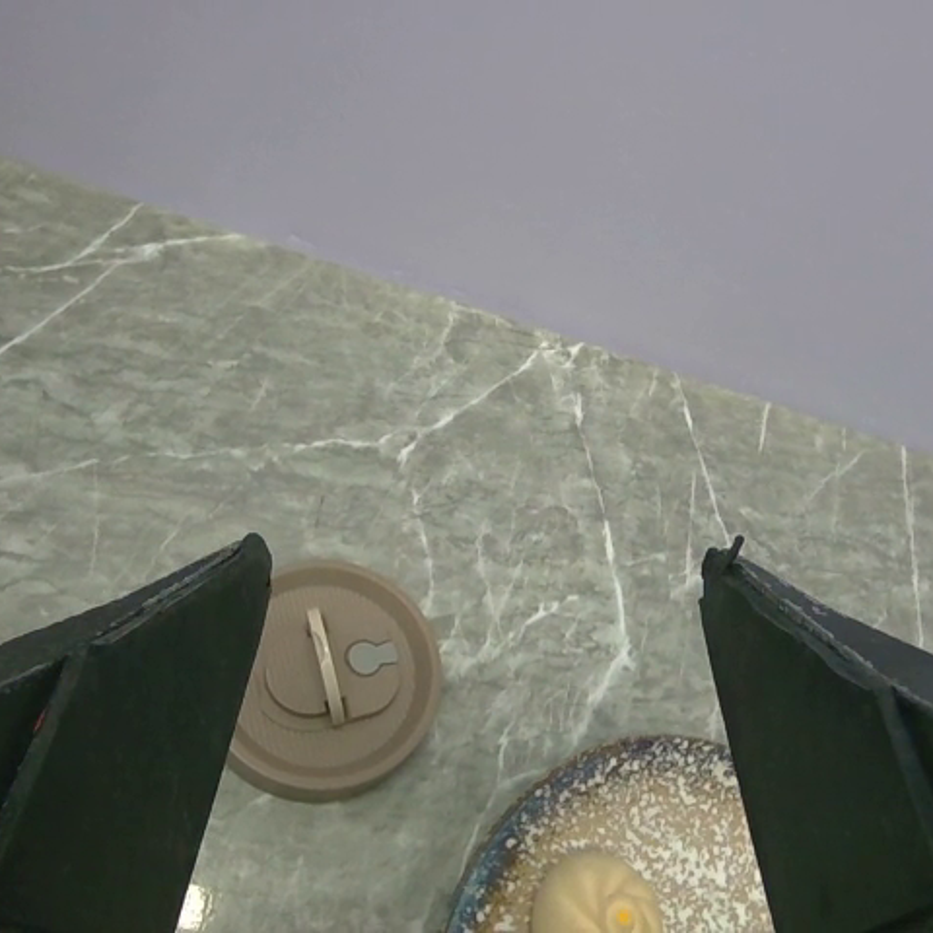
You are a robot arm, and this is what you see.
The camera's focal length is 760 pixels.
Operator: Can you tell which is nearer the fingertips, the brown lid or the speckled plate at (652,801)?
(A) the speckled plate
(B) the brown lid
Robot: (B)
